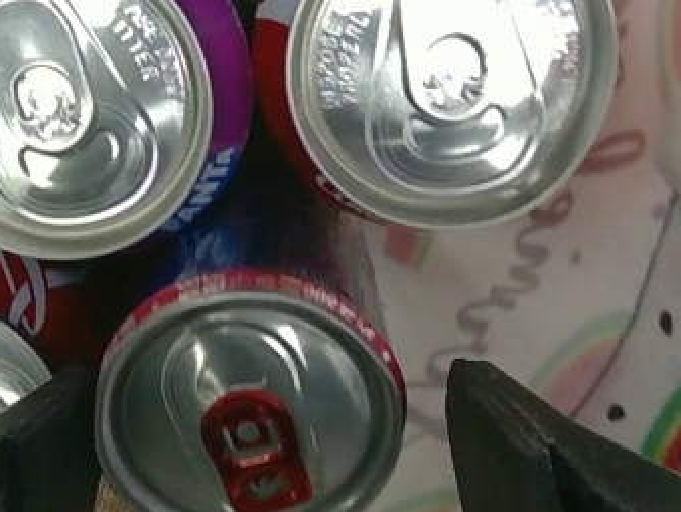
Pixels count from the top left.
Input: Is the surface at 375,170 nearer to the camera than the surface at 35,462, or the other way round?
(A) the surface at 35,462 (B) the surface at 375,170
Output: A
Input: Order the surface at 508,333 and the surface at 13,327 by distance to the camera: which is closest?
(A) the surface at 13,327 (B) the surface at 508,333
Output: A
Input: The surface at 375,170 is how far from the surface at 9,3?
(A) 136 mm (B) 64 mm
Output: B
Input: What's the spatial distance between the surface at 19,156 and the surface at 35,462?
(A) 52 mm (B) 33 mm
Output: A
Input: Taking 300 mm as the threshold, is the surface at 9,3 beyond it from the camera?
(A) Yes (B) No
Output: B
Input: I'm trying to tell which is farther from the camera, the surface at 19,156 or the surface at 399,311.
(A) the surface at 19,156 (B) the surface at 399,311
Output: B
Input: How much distance lies between the surface at 13,327 and the surface at 508,333, point to point?
(A) 104 mm (B) 207 mm (C) 414 mm
Output: A
